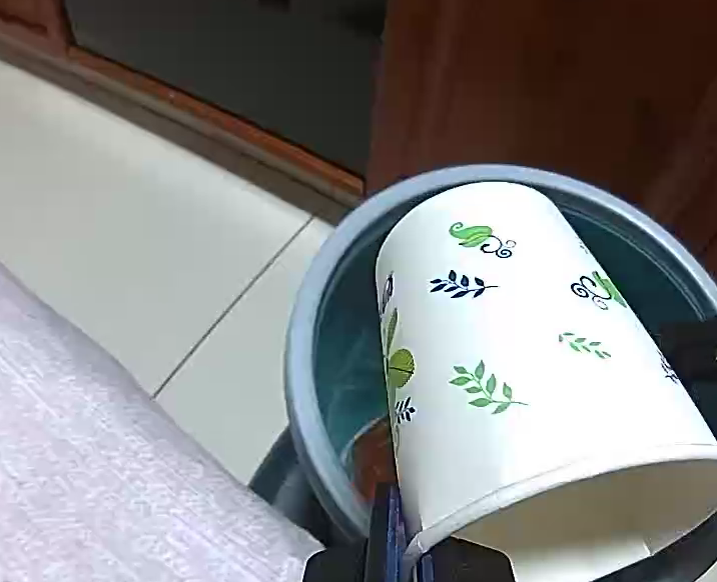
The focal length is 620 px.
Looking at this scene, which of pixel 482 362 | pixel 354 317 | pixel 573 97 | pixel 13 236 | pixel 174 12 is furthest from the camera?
pixel 13 236

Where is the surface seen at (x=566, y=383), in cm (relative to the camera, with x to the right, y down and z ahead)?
(3.4, 1.5, 9.5)

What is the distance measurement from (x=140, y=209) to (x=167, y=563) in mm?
781

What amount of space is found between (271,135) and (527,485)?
75.7 centimetres

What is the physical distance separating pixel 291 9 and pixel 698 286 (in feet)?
1.637

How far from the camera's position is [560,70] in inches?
19.12

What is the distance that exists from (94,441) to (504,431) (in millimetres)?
134

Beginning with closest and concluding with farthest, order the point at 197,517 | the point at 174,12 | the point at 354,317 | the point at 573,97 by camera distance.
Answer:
the point at 197,517, the point at 354,317, the point at 573,97, the point at 174,12

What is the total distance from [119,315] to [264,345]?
0.662ft

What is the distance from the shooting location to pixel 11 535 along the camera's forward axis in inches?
6.03

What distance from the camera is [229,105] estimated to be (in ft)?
2.604

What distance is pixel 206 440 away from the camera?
2.224 feet

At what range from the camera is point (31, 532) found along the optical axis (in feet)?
0.507

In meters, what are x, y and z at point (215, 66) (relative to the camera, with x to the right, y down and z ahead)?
(-0.186, -0.292, 0.746)

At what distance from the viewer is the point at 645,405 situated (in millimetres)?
93

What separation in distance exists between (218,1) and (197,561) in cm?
66.0

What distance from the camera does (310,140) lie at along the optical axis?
2.472 ft

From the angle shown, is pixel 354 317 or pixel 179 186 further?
pixel 179 186

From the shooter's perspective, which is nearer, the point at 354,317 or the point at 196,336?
the point at 354,317

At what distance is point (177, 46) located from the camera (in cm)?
76.0

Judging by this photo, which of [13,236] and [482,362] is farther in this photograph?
[13,236]

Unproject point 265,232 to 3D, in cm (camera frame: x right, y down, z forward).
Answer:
(-12.8, -8.2, 84.6)

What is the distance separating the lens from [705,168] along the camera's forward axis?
0.458 metres
